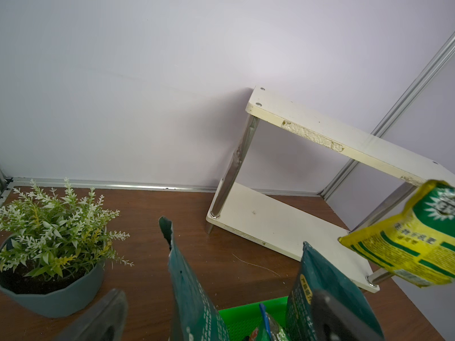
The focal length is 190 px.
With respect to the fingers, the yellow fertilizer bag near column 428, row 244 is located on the right.
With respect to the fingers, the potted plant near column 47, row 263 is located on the left.
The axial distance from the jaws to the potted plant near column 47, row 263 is 10.7 cm.
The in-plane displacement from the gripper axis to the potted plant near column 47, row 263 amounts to 20.7 cm left and 10.0 cm down.
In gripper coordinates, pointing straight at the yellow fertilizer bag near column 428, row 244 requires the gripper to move down.
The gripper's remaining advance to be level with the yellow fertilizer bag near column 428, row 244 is 14.9 cm.
